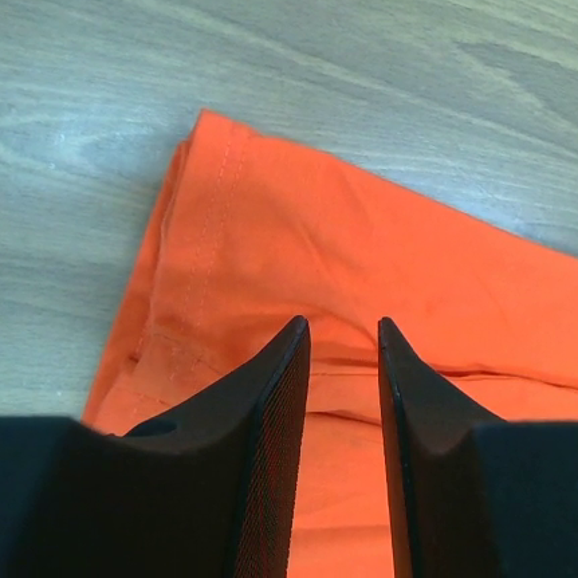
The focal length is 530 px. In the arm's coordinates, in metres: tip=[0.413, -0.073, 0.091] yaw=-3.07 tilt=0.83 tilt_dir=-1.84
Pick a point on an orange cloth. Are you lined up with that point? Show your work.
Orange cloth: at (268, 229)
Where the gripper would land if lowered vertically: (292, 295)
Offset right in the picture ≈ -0.009 m
Offset up in the picture ≈ 0.027 m
Picture right, in the arm's axes = (cos(yaw), sin(yaw)) = (cos(-3.07), sin(-3.07)) = (-0.997, -0.072)
Picture up, in the arm's axes = (-sin(yaw), cos(yaw)) = (0.072, -0.997)
Move = offset right · picture right + offset up · picture up = -0.009 · (-0.997, -0.072) + 0.027 · (0.072, -0.997) = (0.011, -0.026) m
Goal = tip + move = (0.413, -0.073) + (0.011, -0.026) = (0.424, -0.099) m
Length of the move = √(0.011² + (-0.026)²) = 0.028 m
Lined up (within 0.02 m)? 0.028 ≥ 0.02, so no
